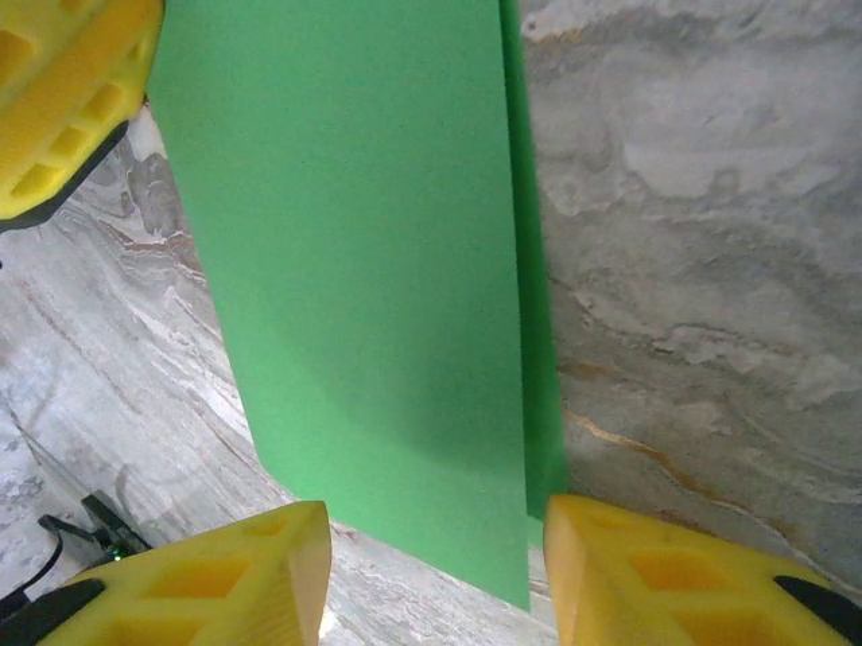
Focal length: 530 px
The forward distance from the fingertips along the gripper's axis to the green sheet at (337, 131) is 2.7 centimeters.
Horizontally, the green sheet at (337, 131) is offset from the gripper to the left.
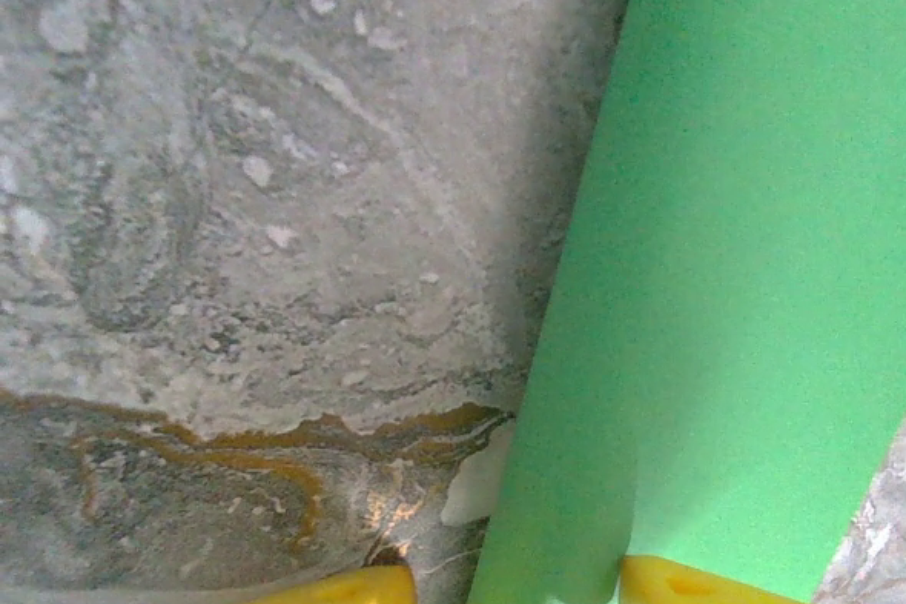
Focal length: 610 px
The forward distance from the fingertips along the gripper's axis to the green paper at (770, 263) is 1.1 centimeters.
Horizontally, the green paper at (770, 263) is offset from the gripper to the right.
